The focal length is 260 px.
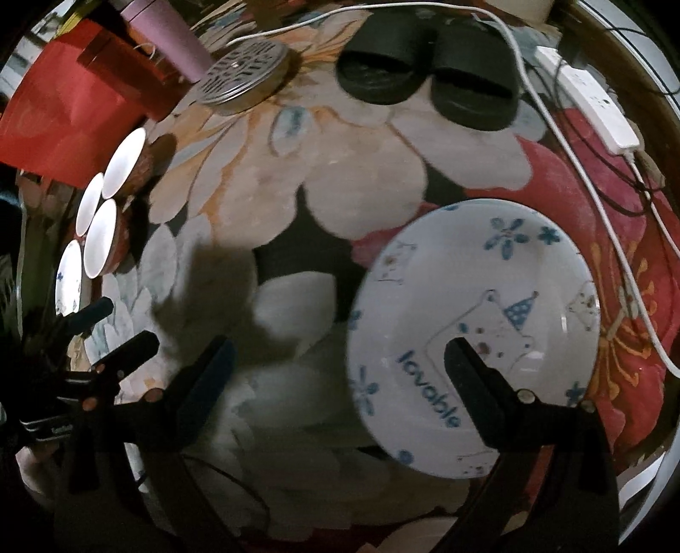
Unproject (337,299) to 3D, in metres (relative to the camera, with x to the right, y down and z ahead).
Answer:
(0.001, 0.022, 0.205)

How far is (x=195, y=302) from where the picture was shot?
238 millimetres

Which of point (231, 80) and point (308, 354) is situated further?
point (231, 80)

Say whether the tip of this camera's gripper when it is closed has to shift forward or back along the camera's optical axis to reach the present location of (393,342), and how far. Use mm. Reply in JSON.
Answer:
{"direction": "forward", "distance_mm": 29}

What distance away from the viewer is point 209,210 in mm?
252

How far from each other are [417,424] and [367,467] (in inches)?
3.15

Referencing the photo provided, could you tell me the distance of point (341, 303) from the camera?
0.203 meters

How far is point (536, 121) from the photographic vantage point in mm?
185

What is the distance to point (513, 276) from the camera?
0.150 meters

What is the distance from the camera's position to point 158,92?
28.1 centimetres

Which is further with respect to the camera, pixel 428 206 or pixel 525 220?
pixel 428 206

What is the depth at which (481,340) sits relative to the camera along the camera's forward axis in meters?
0.155

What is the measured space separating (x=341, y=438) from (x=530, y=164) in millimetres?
300

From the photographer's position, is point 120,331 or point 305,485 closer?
point 305,485

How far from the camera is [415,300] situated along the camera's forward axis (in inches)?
6.23

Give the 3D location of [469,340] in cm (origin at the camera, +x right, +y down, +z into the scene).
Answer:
(9.2, 4.8, 15.8)

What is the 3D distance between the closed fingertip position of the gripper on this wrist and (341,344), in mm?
72

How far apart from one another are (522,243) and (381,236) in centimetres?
10.9

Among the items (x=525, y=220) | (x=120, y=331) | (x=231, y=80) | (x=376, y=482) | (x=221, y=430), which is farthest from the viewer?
(x=120, y=331)

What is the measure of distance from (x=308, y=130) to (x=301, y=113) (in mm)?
31

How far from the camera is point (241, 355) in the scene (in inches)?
8.50

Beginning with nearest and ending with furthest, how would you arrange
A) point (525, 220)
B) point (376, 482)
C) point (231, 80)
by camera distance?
point (525, 220), point (376, 482), point (231, 80)

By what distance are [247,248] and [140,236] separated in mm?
190

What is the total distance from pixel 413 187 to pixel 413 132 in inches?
2.43

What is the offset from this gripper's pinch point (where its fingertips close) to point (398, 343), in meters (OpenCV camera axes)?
(0.039, 0.010, 0.029)

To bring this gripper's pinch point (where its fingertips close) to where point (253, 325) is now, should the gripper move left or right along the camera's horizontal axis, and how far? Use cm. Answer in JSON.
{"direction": "left", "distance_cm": 7.4}

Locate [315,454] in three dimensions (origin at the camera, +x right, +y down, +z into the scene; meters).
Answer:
(-0.017, 0.159, 0.185)
